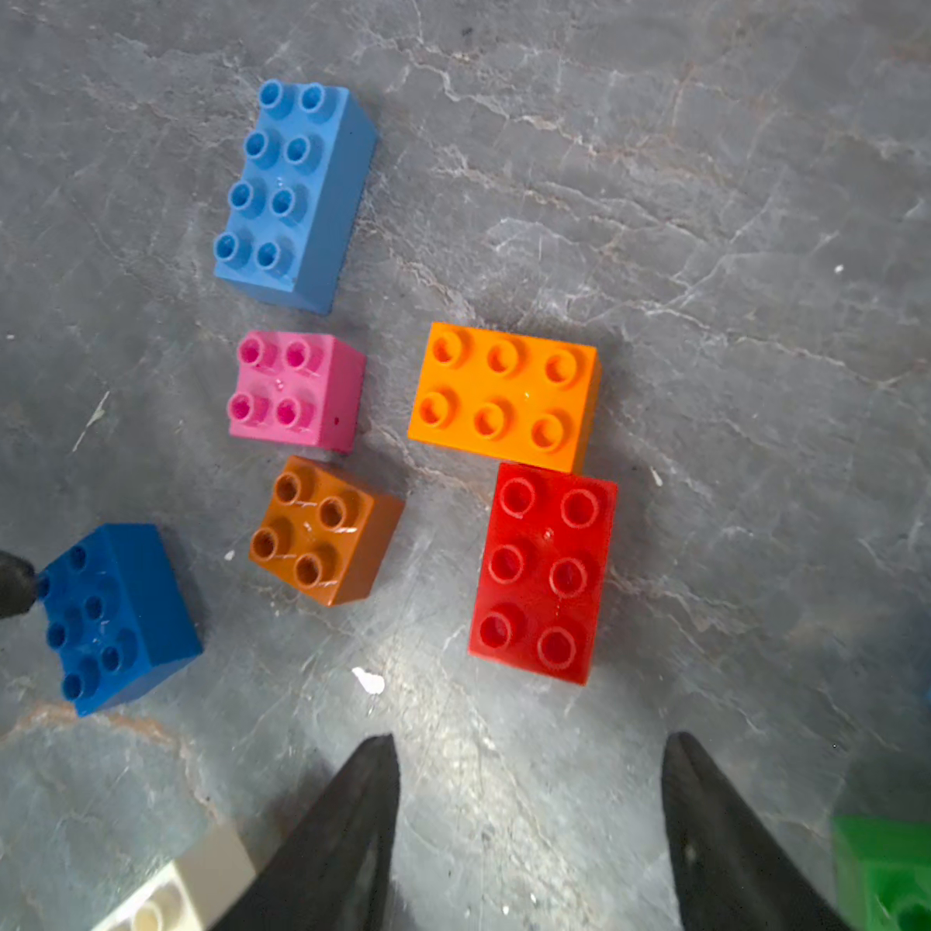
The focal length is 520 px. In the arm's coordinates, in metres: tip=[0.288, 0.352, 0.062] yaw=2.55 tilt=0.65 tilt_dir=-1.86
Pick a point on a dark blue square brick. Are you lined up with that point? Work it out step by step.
Dark blue square brick: at (119, 616)
Spot straight below the gripper: (573, 688)
Offset right in the picture ≈ -0.139 m
Offset up in the picture ≈ 0.016 m
Picture right, in the arm's axes = (cos(yaw), sin(yaw)) = (cos(2.55), sin(2.55)) = (-0.830, 0.558)
Picture up, in the arm's axes = (-sin(yaw), cos(yaw)) = (-0.558, -0.830)
Move = offset right × picture right + offset up × picture up = -0.139 × (-0.830, 0.558) + 0.016 × (-0.558, -0.830) = (0.106, -0.091) m
Goal = tip + move = (0.288, 0.352) + (0.106, -0.091) = (0.394, 0.261) m
Distance to move = √(0.106² + (-0.091)²) = 0.140 m
Lined up (within 0.02 m)? 0.140 ≥ 0.02, so no
